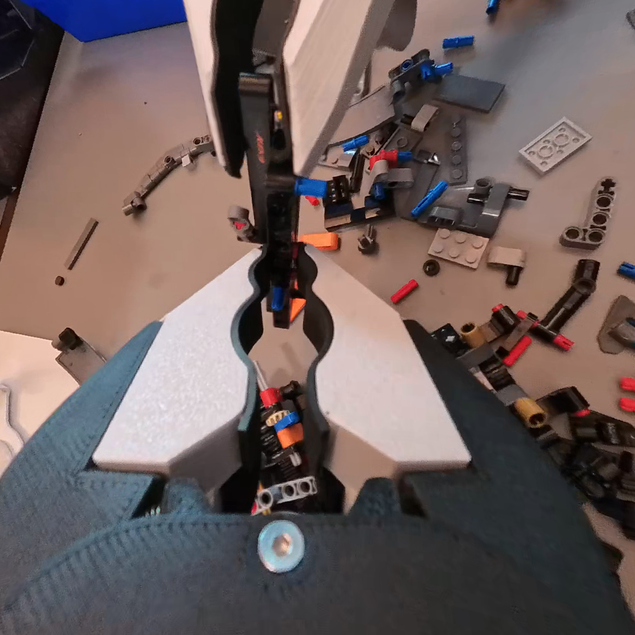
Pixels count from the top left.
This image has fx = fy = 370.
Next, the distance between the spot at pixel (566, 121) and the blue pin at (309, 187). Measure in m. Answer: 0.150 metres or so.
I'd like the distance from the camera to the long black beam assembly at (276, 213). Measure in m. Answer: Depth: 0.113 metres.
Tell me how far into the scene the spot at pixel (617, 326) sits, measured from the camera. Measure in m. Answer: Estimated at 0.164 metres.
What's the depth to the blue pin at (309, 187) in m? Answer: I'd estimate 0.107 metres.
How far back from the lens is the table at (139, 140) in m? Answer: The table at (139, 140) sits about 0.294 metres away.
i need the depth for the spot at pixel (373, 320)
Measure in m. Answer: That's 0.097 metres.
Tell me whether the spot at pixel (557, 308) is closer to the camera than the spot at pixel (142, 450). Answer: no
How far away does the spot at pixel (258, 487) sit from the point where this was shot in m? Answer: Roughly 0.191 metres.
